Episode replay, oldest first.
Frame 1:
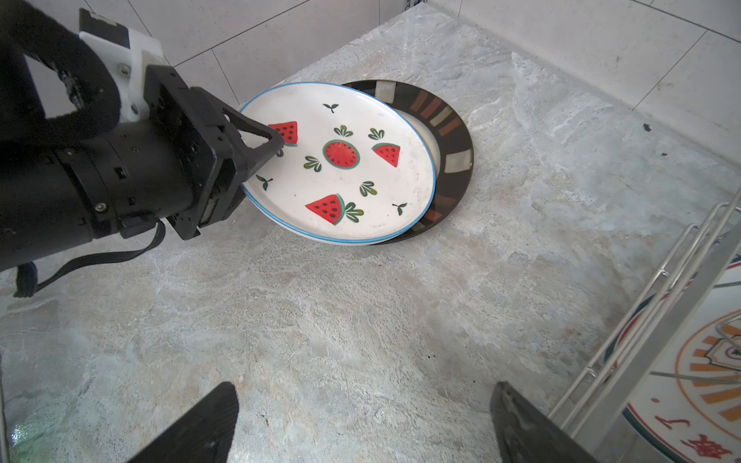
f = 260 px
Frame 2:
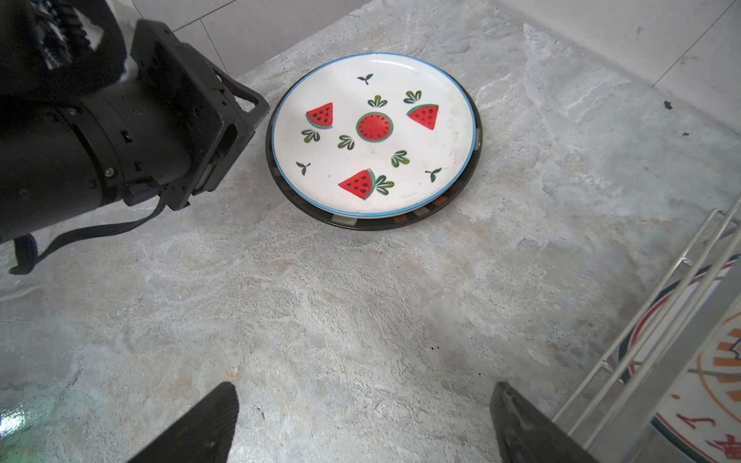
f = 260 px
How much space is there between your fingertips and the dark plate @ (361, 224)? 15.5 cm
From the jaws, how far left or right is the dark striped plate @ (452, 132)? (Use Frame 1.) Right: 11.4 cm
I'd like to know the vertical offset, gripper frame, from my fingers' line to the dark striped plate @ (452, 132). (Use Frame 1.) Up: 6.5 cm
